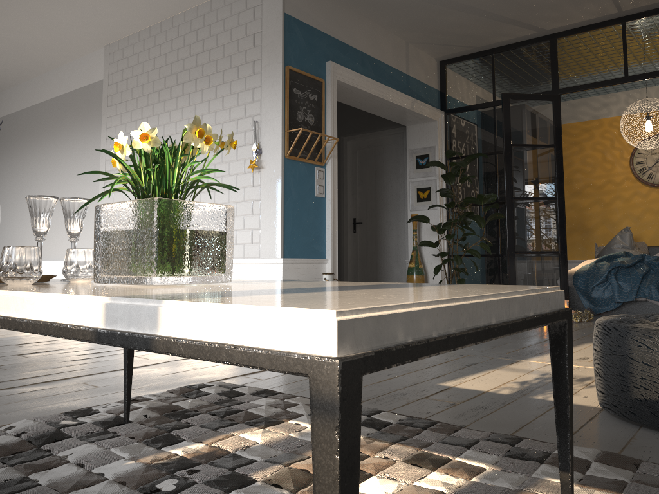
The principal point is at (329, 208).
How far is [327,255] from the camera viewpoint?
494cm

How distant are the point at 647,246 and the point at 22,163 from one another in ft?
27.6

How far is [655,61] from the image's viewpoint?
18.0ft

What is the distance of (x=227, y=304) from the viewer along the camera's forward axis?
63cm

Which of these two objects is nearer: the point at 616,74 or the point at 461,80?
the point at 616,74

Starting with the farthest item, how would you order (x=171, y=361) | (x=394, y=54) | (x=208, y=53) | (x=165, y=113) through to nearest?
(x=394, y=54)
(x=165, y=113)
(x=208, y=53)
(x=171, y=361)

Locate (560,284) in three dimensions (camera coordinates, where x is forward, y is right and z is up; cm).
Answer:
(580, 236, -78)

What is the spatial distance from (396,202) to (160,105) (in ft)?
10.7

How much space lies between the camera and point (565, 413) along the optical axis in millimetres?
1043

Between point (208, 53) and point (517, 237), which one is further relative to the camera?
point (517, 237)

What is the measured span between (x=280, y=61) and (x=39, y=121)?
425cm

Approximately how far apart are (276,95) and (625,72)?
352 cm

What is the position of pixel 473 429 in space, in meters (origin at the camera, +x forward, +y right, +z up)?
(1.90, 0.48, -0.74)

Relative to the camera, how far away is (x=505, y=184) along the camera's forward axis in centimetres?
583

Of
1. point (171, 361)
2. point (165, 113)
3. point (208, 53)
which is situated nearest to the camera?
point (171, 361)

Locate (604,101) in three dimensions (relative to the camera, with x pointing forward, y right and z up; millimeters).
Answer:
(8221, 3972, 1533)

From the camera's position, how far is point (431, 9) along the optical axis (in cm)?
551

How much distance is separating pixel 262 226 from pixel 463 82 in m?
3.39

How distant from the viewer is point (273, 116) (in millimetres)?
4656

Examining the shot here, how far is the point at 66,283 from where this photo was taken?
128 cm

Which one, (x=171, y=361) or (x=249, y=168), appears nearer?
(x=171, y=361)

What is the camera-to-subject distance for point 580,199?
328 inches

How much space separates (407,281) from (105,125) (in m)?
3.78
